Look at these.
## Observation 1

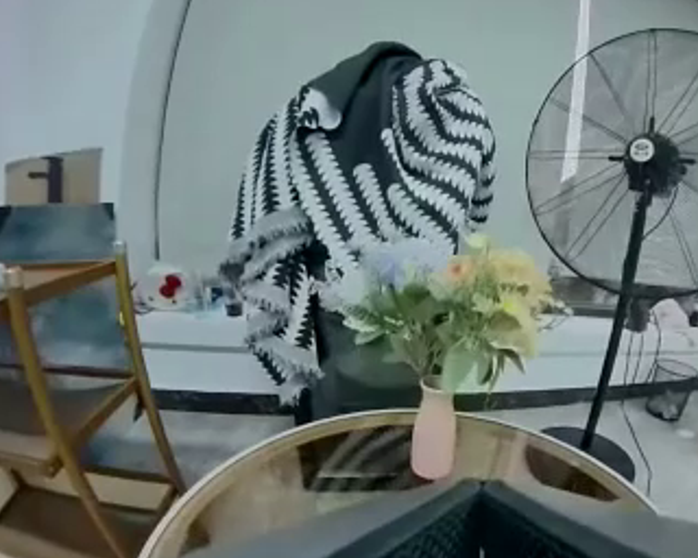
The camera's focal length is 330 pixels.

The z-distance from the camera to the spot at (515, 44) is 115.0cm.
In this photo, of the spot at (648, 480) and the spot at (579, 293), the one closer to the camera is the spot at (648, 480).
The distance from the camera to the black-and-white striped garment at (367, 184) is 70.5cm.
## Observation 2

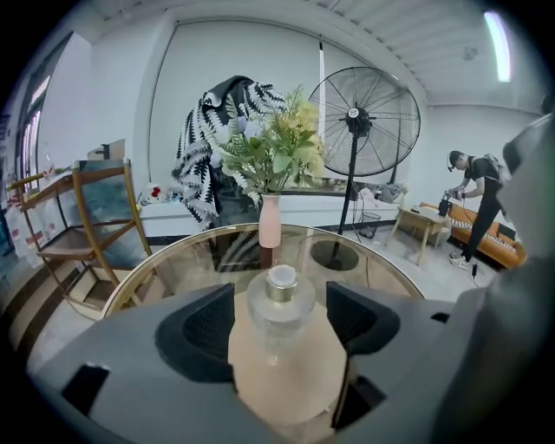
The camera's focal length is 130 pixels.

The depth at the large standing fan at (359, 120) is 59.8cm.
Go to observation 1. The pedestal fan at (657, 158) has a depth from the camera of 57.9cm.
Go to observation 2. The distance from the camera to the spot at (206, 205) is 55.1cm.
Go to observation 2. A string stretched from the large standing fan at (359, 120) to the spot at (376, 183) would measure 157.8cm.
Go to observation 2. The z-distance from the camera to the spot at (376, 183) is 175.7cm.
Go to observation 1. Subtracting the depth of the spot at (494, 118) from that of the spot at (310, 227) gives -51.2cm.
